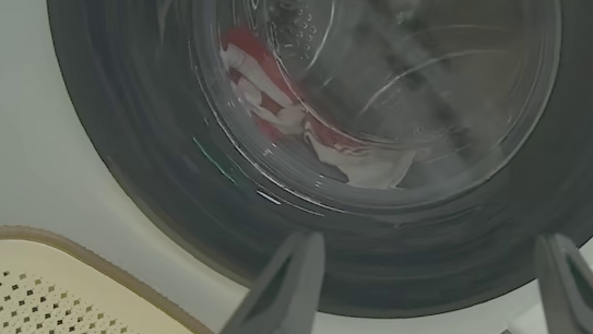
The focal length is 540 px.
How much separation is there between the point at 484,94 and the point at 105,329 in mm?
432

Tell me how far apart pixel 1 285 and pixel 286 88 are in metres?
0.313

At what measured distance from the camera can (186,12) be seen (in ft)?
1.572

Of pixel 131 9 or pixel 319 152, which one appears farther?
pixel 319 152

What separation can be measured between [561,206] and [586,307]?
0.385 meters

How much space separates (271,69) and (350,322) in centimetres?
26.9

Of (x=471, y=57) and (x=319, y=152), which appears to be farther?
(x=319, y=152)

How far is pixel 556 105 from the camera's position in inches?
16.02

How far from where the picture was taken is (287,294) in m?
0.093

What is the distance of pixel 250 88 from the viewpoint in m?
0.536

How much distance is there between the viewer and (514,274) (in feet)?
1.437

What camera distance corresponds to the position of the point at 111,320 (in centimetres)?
57.3

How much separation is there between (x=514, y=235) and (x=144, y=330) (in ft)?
1.229

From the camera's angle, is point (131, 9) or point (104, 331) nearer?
point (131, 9)

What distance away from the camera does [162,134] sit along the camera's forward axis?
1.579ft

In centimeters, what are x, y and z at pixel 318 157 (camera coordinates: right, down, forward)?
(2.3, -0.8, 55.5)

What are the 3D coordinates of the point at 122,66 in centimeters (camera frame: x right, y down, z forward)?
(-13.1, -7.8, 46.8)

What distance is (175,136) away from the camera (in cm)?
48.3

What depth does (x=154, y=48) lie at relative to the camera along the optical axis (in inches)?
18.41

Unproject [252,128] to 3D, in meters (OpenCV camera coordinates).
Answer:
(-0.037, -0.034, 0.523)

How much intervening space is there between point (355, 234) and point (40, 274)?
29.1 cm
